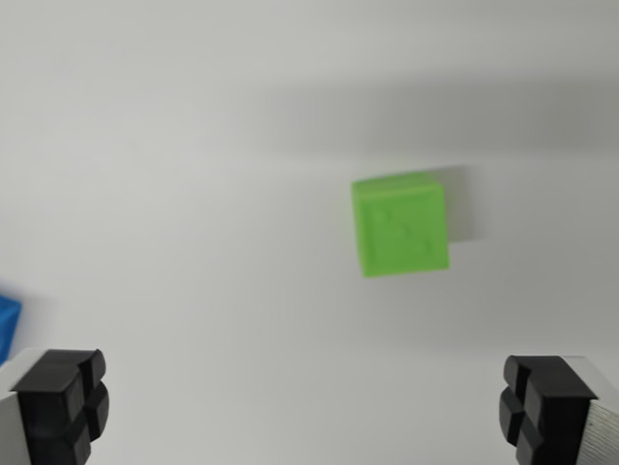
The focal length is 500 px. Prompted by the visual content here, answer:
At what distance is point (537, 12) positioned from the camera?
12.85 inches

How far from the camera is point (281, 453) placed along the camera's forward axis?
0.41m

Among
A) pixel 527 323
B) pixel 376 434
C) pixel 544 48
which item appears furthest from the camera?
pixel 376 434

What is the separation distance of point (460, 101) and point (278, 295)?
0.623 feet

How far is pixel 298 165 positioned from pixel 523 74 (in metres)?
0.16

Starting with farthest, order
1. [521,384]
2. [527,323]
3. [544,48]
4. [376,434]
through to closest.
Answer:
[376,434] → [527,323] → [544,48] → [521,384]

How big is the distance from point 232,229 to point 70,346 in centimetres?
15.9

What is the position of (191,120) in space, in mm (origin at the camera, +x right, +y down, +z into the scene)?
(-82, -78, 350)

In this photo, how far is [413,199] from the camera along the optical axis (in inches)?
12.06

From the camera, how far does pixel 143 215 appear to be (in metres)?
0.37

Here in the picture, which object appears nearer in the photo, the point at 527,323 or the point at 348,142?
the point at 348,142

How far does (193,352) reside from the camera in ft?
1.28

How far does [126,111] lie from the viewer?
1.147 ft

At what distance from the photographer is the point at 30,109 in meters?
0.35

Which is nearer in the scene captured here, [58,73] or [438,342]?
[58,73]

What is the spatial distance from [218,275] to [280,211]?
68mm

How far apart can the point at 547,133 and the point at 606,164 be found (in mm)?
48

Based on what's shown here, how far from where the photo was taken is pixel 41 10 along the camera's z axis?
0.34 m

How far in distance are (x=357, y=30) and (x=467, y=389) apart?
0.28 m

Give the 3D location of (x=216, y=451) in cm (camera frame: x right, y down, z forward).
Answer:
(-7.6, 17.9, 41.1)

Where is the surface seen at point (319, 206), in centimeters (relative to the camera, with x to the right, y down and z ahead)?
(0.7, -1.9, 36.1)

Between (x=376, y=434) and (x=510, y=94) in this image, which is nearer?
(x=510, y=94)

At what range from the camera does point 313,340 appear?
0.39 m
